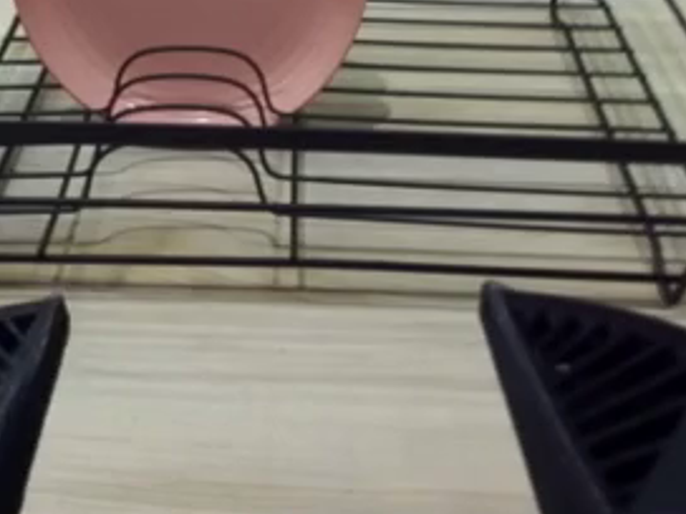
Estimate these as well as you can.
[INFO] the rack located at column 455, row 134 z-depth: 333 millimeters
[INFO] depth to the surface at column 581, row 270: 426 millimeters
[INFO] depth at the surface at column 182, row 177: 464 millimeters
